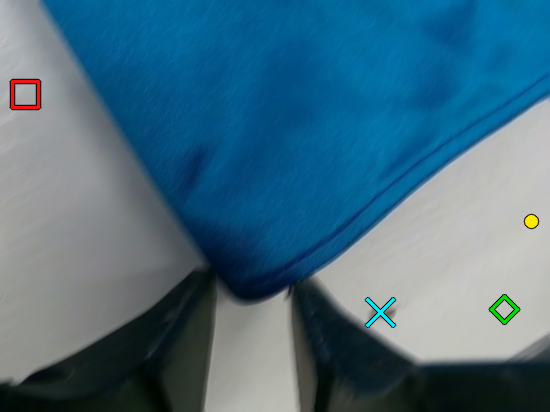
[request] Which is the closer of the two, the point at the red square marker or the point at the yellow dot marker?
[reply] the point at the red square marker
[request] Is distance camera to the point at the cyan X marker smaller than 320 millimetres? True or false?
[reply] true
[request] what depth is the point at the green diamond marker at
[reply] approx. 214 millimetres
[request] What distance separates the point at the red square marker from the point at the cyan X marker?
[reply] approx. 138 millimetres
